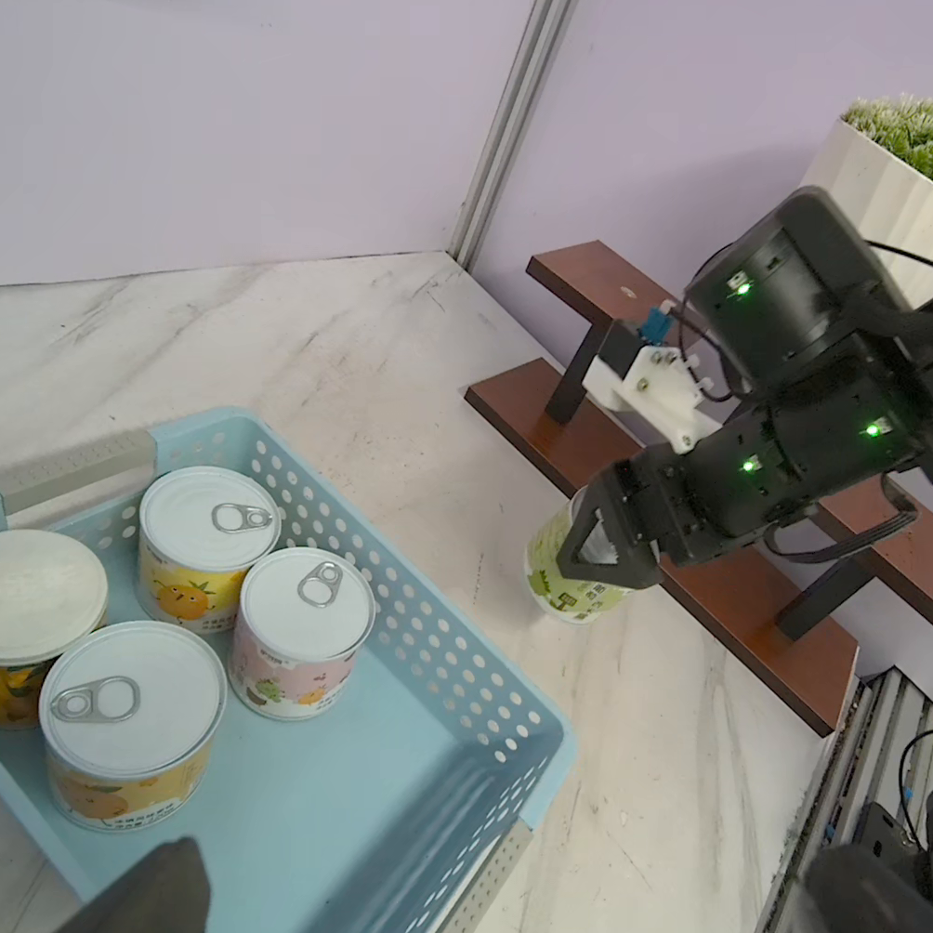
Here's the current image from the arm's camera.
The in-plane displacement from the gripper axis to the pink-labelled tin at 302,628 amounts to 11.7 centimetres left and 11.7 centimetres down.
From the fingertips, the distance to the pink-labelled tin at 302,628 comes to 28.0 centimetres.
